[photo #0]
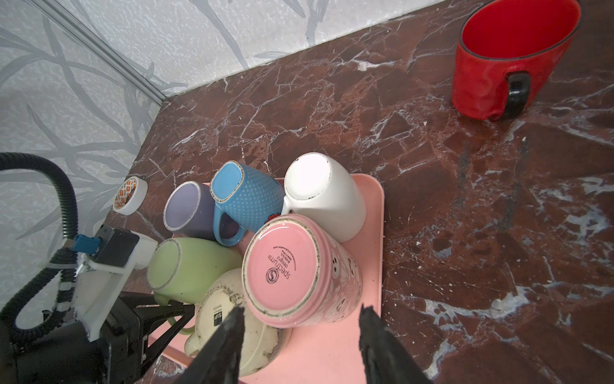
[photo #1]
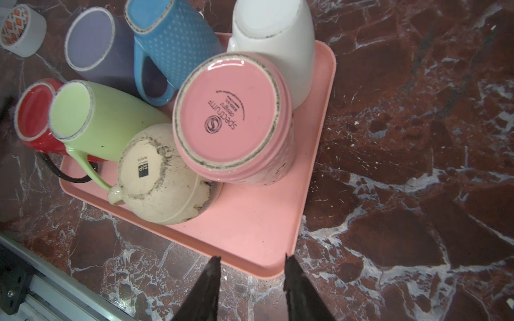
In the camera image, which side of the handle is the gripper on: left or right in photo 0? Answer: Left
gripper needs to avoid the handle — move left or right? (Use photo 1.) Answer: Right
